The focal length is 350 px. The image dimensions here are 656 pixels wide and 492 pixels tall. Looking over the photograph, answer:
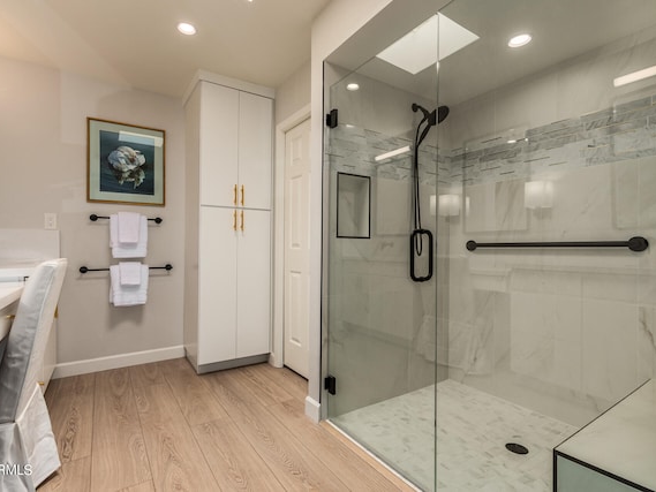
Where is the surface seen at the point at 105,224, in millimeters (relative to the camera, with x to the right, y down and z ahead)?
(-1778, -176, 2722)

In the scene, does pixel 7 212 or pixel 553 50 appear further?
pixel 7 212

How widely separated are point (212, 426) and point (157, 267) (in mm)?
1531

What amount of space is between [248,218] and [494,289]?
187cm

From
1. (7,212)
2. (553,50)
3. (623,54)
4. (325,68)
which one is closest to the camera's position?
(623,54)

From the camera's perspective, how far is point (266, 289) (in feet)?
9.61

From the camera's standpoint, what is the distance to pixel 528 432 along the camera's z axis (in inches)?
64.0

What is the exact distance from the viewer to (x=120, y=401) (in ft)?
7.11

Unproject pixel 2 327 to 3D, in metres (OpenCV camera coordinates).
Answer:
(-1.18, 0.30, 1.23)

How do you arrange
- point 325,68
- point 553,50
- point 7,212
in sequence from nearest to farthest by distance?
point 553,50 → point 325,68 → point 7,212

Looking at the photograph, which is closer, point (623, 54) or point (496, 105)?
point (623, 54)

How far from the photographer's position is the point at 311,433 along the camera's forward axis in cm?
185

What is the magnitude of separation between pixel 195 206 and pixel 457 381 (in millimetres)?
2189

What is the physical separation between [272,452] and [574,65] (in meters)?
2.25

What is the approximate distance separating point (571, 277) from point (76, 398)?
2952 mm

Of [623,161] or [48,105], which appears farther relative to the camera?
[48,105]

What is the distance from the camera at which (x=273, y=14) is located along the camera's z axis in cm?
199

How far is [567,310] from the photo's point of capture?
5.57ft

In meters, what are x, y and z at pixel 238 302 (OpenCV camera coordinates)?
(-0.73, 0.46, 2.78)

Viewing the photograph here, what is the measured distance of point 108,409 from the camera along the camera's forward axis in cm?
206

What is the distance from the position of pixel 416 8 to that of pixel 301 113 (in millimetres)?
1179

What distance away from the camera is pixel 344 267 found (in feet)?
6.58

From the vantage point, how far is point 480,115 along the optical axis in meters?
1.87
